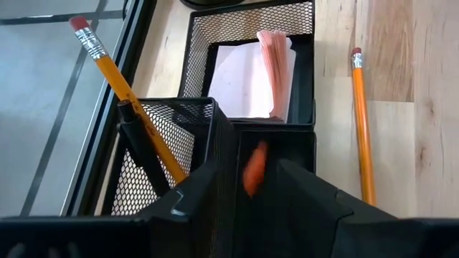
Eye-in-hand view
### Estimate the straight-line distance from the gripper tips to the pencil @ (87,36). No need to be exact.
Approx. 10 cm.

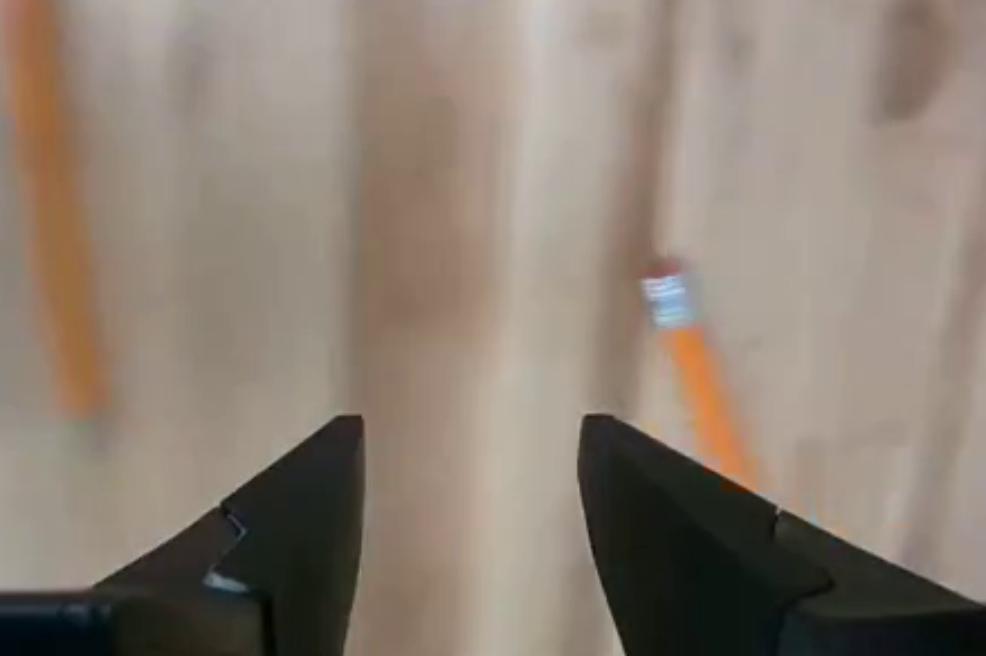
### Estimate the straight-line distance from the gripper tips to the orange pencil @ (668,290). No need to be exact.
Approx. 12 cm.

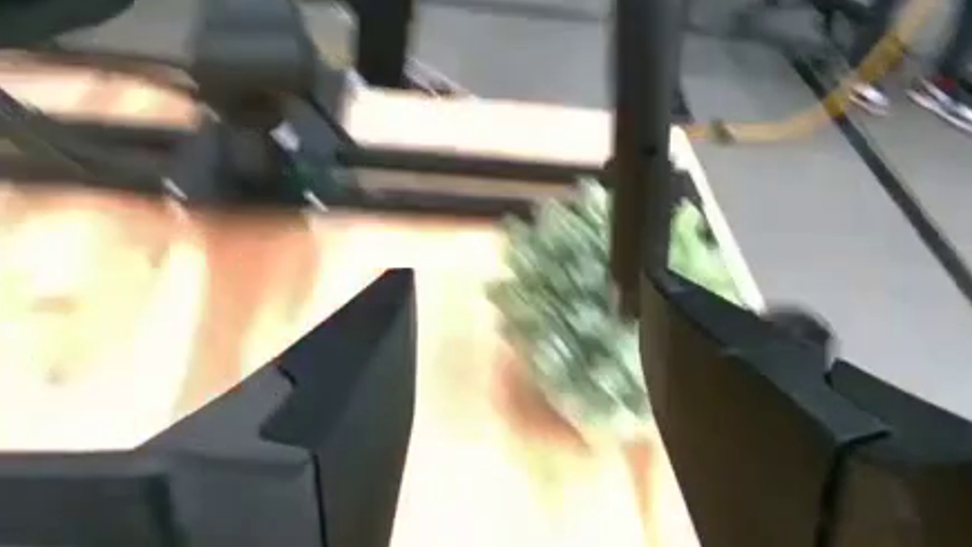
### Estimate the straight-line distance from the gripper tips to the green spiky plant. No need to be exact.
Approx. 29 cm.

